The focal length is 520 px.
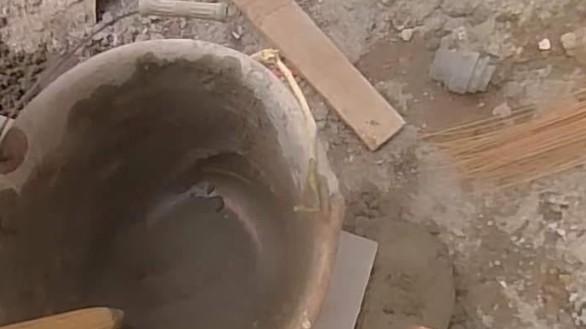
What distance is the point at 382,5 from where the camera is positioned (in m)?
0.753

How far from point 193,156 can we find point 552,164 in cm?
39.6

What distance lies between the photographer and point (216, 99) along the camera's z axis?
0.463 m

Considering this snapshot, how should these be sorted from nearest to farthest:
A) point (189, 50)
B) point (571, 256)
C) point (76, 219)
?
point (189, 50) < point (76, 219) < point (571, 256)

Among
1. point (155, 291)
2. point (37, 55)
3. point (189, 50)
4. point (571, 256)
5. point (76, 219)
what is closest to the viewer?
point (189, 50)

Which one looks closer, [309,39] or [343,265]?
[343,265]

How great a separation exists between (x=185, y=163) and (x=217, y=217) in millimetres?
72

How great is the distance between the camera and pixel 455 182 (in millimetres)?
673

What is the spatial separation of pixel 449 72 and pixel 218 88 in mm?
361

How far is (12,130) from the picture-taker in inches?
15.11

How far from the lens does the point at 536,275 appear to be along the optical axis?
639 mm

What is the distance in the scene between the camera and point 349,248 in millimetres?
555

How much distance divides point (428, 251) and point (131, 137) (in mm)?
349

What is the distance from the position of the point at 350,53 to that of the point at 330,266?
17.03 inches

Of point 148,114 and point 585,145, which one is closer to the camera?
point 148,114

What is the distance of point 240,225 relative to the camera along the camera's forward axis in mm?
563

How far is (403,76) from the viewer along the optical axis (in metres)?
0.730

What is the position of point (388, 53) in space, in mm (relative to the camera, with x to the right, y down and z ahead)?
(130, -153, 746)

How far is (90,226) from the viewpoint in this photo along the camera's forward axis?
1.608ft

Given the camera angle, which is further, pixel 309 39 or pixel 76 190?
pixel 309 39

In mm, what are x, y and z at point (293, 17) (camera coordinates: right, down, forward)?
(-3, -202, 728)

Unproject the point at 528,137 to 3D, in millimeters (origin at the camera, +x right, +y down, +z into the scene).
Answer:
(257, -30, 602)

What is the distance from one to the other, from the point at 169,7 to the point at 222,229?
9.45 inches
